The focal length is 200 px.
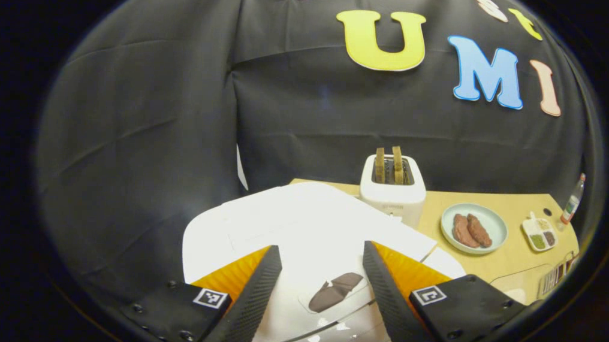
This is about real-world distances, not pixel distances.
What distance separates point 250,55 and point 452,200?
1111 mm

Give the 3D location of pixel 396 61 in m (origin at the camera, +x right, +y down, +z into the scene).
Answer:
(0.329, -0.453, 0.532)

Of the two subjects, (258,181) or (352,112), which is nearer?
(352,112)

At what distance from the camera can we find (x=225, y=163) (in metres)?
0.91

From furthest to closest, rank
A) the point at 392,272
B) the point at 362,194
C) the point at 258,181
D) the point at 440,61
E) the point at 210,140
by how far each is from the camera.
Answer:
the point at 258,181 → the point at 210,140 → the point at 440,61 → the point at 362,194 → the point at 392,272

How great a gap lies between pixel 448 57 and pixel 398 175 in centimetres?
59.4

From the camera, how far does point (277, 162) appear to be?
92.6 cm

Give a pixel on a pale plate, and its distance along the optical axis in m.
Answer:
(474, 228), 0.341 m

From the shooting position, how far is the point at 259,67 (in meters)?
0.75

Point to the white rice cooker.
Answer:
[305, 228]

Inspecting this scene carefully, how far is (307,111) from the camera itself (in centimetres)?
75.8

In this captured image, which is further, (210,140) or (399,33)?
(210,140)

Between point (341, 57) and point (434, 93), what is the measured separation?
15.22 inches

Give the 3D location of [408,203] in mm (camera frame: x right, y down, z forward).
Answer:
(192, 72, 314)

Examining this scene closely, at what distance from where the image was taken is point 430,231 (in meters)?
0.42

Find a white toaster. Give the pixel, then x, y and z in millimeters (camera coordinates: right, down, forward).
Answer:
(392,186), at (172, 36, 345)

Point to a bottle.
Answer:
(572, 201)

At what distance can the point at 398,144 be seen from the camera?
675mm

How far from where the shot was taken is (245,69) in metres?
0.78

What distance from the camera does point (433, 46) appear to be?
44.2 centimetres

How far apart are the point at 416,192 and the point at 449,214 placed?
27.8cm
